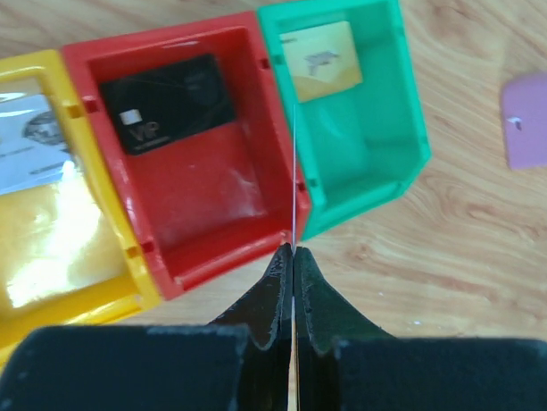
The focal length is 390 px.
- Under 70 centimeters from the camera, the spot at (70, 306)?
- Yes.
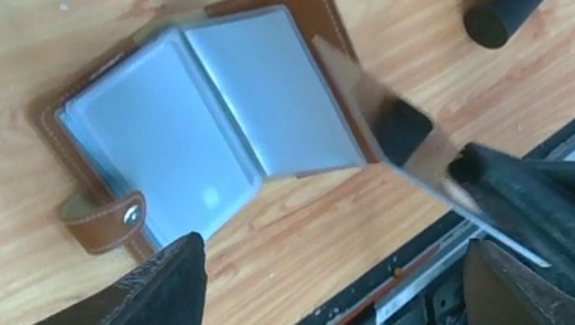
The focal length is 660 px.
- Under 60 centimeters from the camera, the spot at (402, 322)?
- Yes.
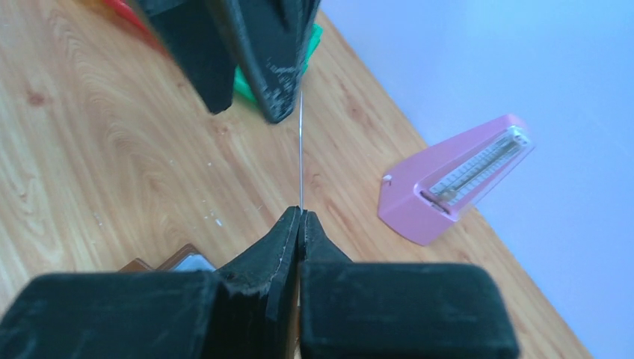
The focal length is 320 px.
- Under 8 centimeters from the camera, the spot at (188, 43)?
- No.
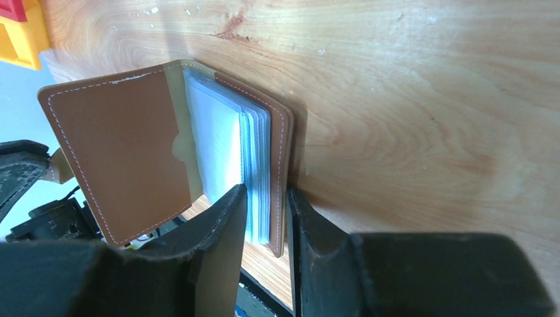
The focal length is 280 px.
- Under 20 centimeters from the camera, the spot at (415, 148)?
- Yes.
